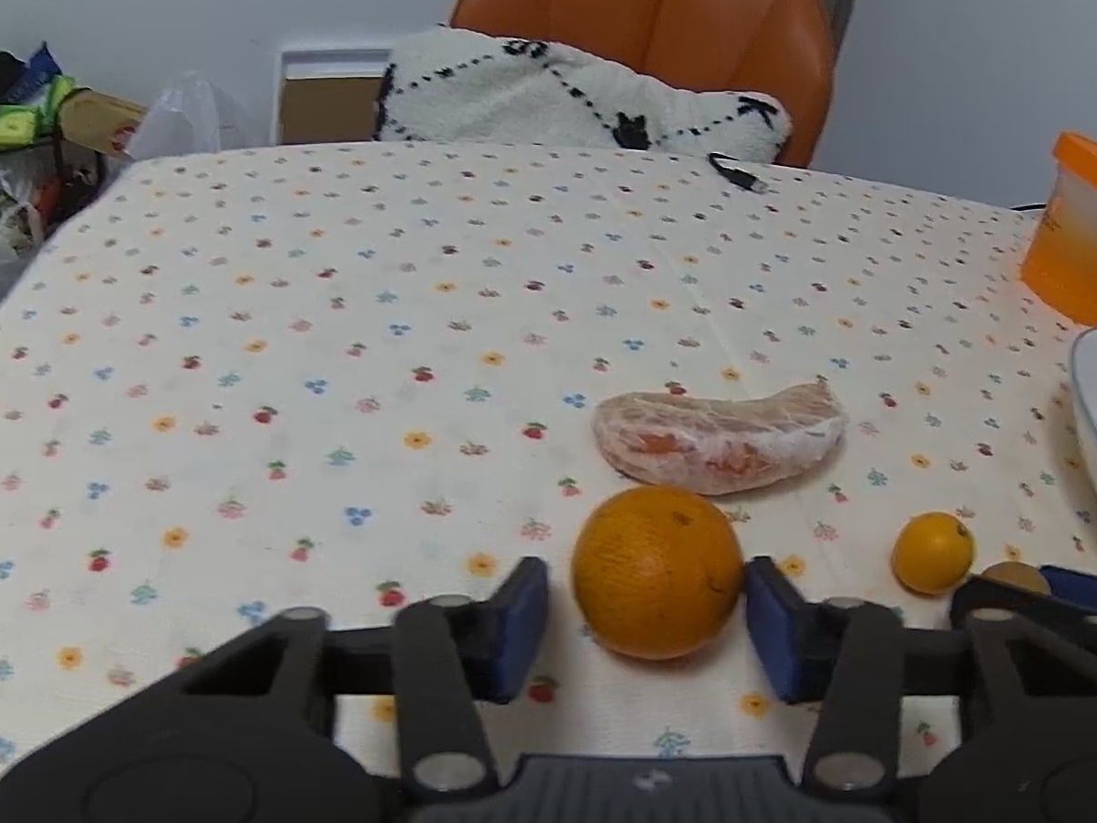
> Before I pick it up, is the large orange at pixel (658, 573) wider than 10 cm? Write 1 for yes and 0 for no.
0
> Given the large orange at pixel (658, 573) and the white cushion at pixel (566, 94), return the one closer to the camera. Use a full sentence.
Between the large orange at pixel (658, 573) and the white cushion at pixel (566, 94), the one more in the foreground is the large orange.
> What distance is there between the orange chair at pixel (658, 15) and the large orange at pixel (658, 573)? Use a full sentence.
The vector from the orange chair at pixel (658, 15) to the large orange at pixel (658, 573) has a length of 83 cm.
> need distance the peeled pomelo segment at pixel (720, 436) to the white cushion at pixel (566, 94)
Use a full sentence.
In the real scene, the peeled pomelo segment at pixel (720, 436) and the white cushion at pixel (566, 94) are separated by 61 cm, point to point.
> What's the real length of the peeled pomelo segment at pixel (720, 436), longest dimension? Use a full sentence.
Measured end to end, the peeled pomelo segment at pixel (720, 436) is approximately 8 cm.
